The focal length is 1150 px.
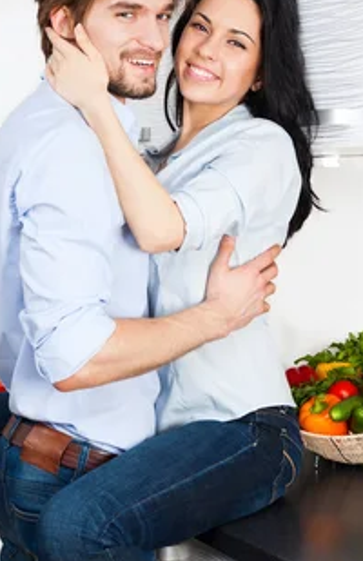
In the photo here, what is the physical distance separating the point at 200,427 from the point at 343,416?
16.4 inches

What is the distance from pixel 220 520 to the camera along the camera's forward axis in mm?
1698

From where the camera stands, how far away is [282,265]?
272 cm

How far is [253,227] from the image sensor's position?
1732 millimetres

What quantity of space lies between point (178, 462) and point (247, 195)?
15.5 inches

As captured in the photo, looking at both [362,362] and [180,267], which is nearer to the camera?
[180,267]

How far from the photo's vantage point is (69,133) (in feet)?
5.04

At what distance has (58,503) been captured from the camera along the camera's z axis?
1.57 m

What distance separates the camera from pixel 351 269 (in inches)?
98.7

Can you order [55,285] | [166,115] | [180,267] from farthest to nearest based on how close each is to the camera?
[166,115], [180,267], [55,285]

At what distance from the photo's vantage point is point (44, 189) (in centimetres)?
150

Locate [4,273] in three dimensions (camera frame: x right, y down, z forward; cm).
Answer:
(-25, -1, 166)

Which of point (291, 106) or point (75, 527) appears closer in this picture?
point (75, 527)

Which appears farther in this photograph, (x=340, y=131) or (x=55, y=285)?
(x=340, y=131)

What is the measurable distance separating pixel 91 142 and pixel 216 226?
219mm

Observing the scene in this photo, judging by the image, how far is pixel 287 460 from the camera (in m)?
1.75

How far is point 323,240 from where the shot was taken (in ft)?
8.49

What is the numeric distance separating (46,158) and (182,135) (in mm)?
478

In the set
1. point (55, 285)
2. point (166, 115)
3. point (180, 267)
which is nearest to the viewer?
point (55, 285)

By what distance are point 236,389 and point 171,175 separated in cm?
35

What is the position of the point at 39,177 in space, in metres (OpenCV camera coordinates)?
(-0.19, -0.14, 1.51)

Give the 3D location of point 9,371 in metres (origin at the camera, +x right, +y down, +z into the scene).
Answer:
(-0.27, 0.14, 1.78)

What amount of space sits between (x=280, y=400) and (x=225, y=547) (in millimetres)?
240
